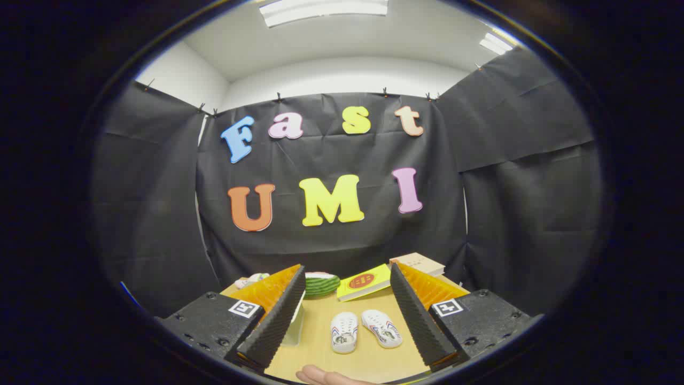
How far does the watermelon cushion @ column 320, row 284 lie from the point of view of this shot? Round it.
66 cm
How far does the pale tan book @ column 419, row 263 sit from the watermelon cushion @ column 320, row 284? Round it.
47 cm
Hey, which is nearer the camera, the pale tan book @ column 419, row 263 or the spot at pixel column 418, row 187?
the pale tan book @ column 419, row 263
How far off is the spot at pixel column 341, row 90 from the spot at pixel column 255, row 84? Round it.
89 cm
depth from camera for the spot at pixel column 353, row 171
Round it.
101 cm
which one closer to camera, the spot at pixel column 255, row 84 or the spot at pixel column 247, row 276?
the spot at pixel column 247, row 276
